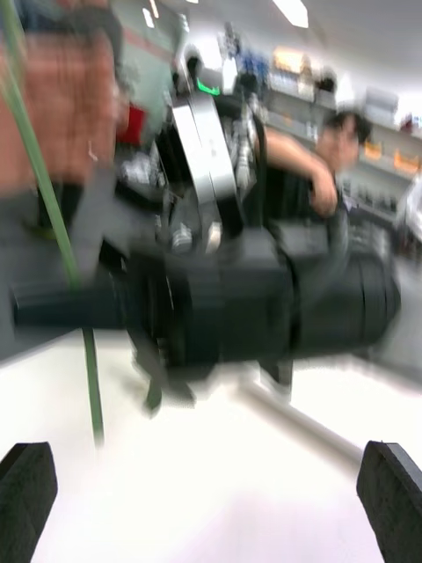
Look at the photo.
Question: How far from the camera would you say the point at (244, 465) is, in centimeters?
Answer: 47.6 cm

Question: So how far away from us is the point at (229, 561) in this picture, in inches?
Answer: 14.3 in

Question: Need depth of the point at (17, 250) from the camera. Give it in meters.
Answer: 2.122 m

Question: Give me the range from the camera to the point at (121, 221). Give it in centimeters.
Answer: 326.5 cm

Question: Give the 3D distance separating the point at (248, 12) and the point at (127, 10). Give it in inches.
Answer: 75.8 in

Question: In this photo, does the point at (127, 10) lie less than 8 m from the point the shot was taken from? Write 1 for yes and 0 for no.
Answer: 1

